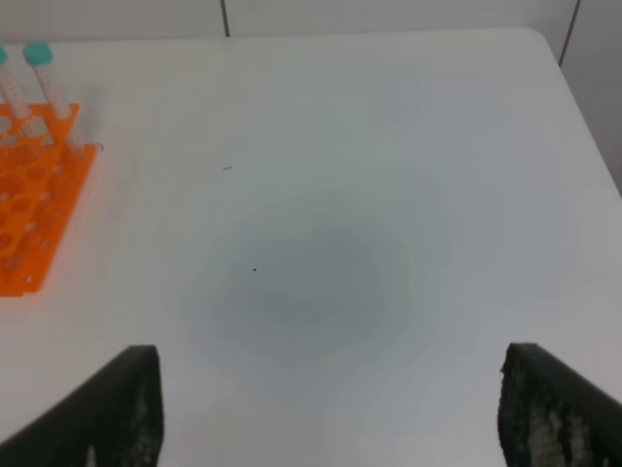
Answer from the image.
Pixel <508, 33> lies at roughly 719 millimetres from the camera.
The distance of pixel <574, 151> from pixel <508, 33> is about 219 millimetres.
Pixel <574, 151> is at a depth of 573 millimetres.
